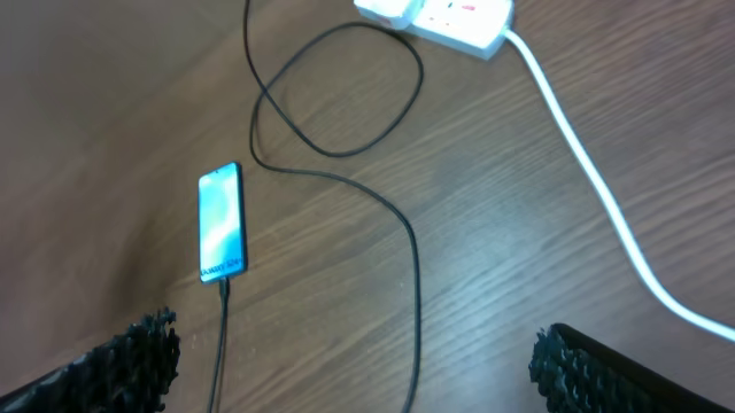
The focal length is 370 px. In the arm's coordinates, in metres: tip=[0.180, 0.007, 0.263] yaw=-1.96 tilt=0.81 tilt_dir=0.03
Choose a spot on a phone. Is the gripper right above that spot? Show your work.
Phone: pixel (223, 248)
Spot straight below the gripper: (486, 326)
Error right in the picture ~ -0.320 m
Error up in the picture ~ 0.093 m
Picture right, in the arm's axes = (cos(yaw), sin(yaw)) = (cos(-1.96), sin(-1.96)) = (-0.379, -0.925)
Picture up, in the arm's axes = (-sin(yaw), cos(yaw)) = (0.925, -0.379)
Move = error right * picture right + error up * picture up = -0.320 * (-0.379, -0.925) + 0.093 * (0.925, -0.379) = (0.207, 0.261) m
Goal = tip + move = (0.180, 0.007) + (0.207, 0.261) = (0.387, 0.268) m
Length of the move = sqrt(0.207**2 + 0.261**2) = 0.333 m
Lined up (within 0.02 m)? 0.333 >= 0.02, so no
